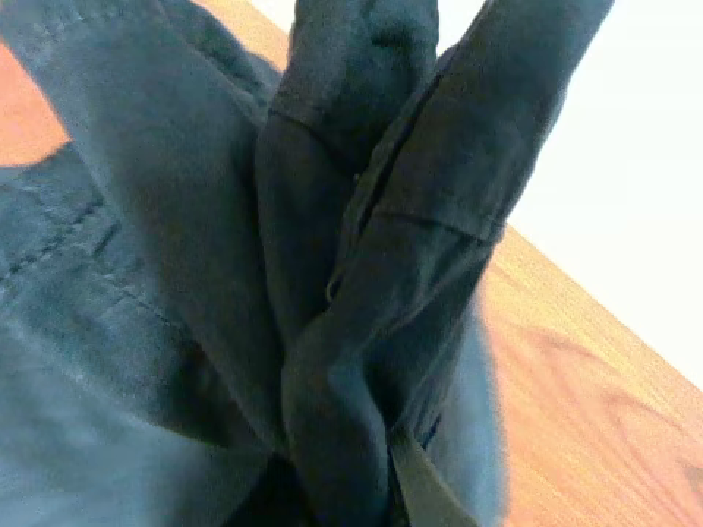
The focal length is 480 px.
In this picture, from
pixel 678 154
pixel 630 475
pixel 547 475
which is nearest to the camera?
pixel 678 154

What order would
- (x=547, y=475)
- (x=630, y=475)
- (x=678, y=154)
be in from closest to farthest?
(x=678, y=154) < (x=547, y=475) < (x=630, y=475)

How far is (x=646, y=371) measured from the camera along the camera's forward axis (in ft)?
1.615

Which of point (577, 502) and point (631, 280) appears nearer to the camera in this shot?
point (577, 502)

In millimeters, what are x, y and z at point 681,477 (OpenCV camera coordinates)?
(319, 207, 455)

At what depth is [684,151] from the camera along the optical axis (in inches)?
14.23

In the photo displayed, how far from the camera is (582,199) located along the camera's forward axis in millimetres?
435

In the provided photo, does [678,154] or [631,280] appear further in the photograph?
[631,280]

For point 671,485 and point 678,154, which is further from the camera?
point 671,485

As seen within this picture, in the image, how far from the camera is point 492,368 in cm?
42.3

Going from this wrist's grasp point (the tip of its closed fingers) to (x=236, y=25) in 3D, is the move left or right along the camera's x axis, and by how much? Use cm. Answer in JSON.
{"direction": "left", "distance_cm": 11.1}

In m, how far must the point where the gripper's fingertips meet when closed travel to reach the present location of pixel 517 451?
0.357

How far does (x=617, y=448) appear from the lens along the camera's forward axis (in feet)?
1.442

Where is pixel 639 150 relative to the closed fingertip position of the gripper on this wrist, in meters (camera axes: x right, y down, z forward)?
(0.231, -0.125, 0.283)

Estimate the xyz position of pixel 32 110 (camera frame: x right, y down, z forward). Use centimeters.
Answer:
(-23.6, -11.3, 34.8)

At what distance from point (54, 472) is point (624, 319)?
51.2 centimetres

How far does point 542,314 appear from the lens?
1.543 ft

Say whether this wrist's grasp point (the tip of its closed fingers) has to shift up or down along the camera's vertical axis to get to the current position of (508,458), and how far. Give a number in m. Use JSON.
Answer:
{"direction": "down", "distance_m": 0.129}

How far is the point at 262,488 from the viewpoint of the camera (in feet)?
0.210

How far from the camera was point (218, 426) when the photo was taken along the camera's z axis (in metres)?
0.248

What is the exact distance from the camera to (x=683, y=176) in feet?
1.226

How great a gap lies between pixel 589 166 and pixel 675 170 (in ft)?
0.208

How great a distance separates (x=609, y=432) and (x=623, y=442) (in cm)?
1.7

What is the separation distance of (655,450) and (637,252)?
0.194 m

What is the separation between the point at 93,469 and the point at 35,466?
0.030m

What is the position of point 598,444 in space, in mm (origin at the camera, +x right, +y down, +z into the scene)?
(226, 166, 433)

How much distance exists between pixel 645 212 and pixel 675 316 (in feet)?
0.405
